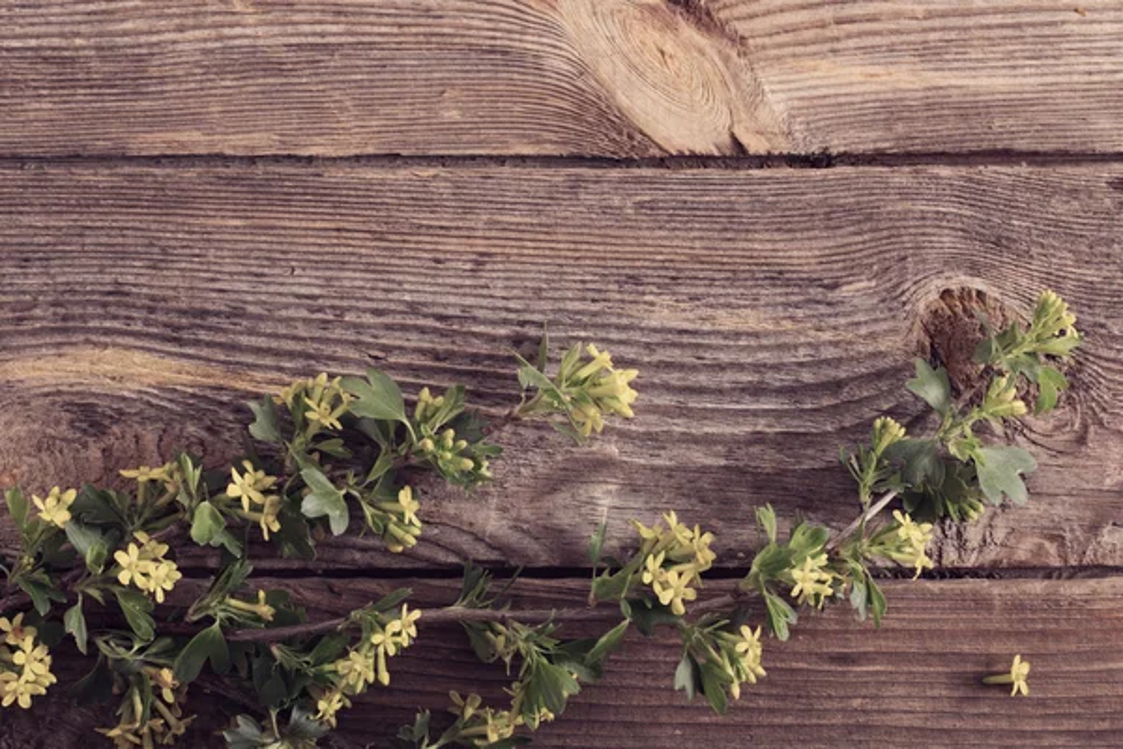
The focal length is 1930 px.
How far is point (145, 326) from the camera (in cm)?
68.5
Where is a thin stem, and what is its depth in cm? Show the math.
Position in the image: (481, 616)
Endpoints: (227, 635), (755, 594)
Span in the image = sqrt((755 - 227)**2 + (635 - 594)**2) = 530 px
Physical span ~ 17.7 cm
Depth = focal length * physical span / span in the image = 1930 * 17.7 / 530 = 64.5 cm
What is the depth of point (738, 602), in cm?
66.0
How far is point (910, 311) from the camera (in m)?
0.696
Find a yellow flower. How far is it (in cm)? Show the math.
Position in the image: (912, 542)
Endpoints: (899, 510), (919, 575)
Span in the image = sqrt((919 - 899)**2 + (575 - 510)**2) = 68 px
Physical span ~ 2.3 cm
Depth = focal length * physical span / span in the image = 1930 * 2.3 / 68 = 65.3 cm
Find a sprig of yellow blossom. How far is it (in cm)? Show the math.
Position in the image: (367, 661)
Endpoints: (317, 718), (414, 611)
Span in the image = sqrt((414 - 317)**2 + (718 - 611)**2) = 144 px
Physical span ~ 4.6 cm
Depth = focal length * physical span / span in the image = 1930 * 4.6 / 144 = 61.7 cm
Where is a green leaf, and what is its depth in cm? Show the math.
Position in the image: (324, 500)
Endpoints: (306, 469), (343, 530)
Span in the image = sqrt((343 - 306)**2 + (530 - 469)**2) = 71 px
Physical span ~ 2.3 cm
Depth = focal length * physical span / span in the image = 1930 * 2.3 / 71 = 62.5 cm
